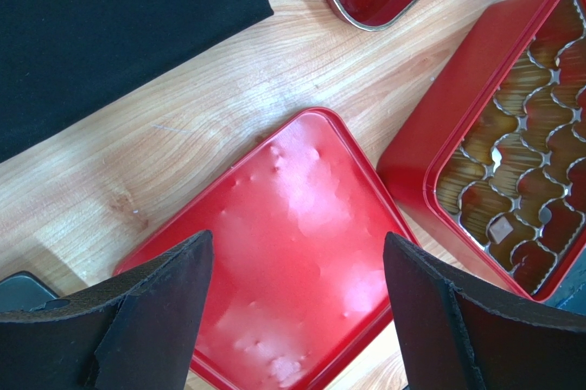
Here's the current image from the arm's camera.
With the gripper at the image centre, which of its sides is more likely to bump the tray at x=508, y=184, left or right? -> right
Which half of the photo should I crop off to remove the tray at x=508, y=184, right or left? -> right
